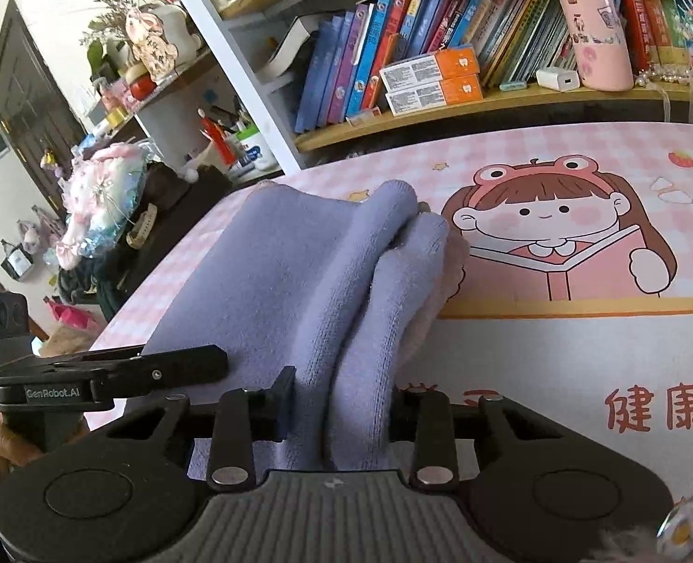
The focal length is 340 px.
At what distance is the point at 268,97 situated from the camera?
1.768 ft

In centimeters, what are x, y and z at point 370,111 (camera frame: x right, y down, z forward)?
(4.3, -28.7, 54.2)

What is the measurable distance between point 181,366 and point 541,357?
19.3cm

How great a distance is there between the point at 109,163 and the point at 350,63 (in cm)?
53.6

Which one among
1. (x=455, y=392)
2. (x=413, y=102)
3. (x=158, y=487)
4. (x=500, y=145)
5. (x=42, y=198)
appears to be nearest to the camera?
(x=158, y=487)

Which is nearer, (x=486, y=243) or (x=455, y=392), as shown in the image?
(x=455, y=392)

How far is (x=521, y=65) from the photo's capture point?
40.5 cm

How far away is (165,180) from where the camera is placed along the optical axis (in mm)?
640

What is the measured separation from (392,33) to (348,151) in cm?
23.2

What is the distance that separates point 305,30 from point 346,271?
512 millimetres

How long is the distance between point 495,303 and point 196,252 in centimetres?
47.2

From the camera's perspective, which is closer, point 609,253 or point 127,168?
point 609,253

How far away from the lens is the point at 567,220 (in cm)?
24.6

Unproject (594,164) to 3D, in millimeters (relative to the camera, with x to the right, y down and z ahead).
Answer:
(262, -125, 285)

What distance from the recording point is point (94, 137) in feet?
2.818

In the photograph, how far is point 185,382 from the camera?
0.492 ft

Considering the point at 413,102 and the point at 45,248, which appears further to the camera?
the point at 45,248

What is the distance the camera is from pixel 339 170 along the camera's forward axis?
0.528m

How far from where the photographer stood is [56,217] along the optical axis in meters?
1.909

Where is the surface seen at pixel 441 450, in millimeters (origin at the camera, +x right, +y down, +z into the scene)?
(20, 34, 63)

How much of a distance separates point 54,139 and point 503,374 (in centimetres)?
220.4

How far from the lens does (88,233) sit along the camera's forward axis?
0.588 m

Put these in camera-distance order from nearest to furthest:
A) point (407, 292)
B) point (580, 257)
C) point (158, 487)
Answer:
point (158, 487)
point (407, 292)
point (580, 257)
